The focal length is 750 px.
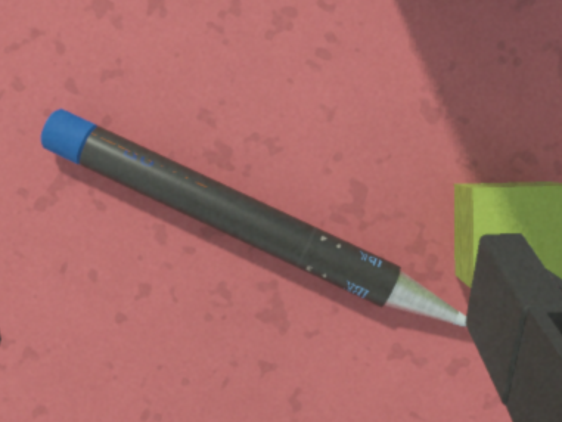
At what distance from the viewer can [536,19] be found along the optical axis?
19.1 centimetres

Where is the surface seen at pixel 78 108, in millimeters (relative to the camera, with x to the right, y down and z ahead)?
(-54, -28, 198)

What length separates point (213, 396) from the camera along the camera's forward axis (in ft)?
0.663

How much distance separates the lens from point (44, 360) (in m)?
0.203

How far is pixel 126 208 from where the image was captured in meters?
0.199

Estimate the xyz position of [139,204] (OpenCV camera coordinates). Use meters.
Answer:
(-0.038, -0.002, 0.199)

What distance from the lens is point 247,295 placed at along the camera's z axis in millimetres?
199

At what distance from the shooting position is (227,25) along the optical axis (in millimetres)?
194

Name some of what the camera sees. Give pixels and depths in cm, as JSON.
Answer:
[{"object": "cube", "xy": [525, 214], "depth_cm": 17.1}, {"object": "marker", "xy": [241, 216], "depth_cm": 18.6}]

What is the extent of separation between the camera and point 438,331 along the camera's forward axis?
198 millimetres

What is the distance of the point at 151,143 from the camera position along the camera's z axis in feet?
0.648
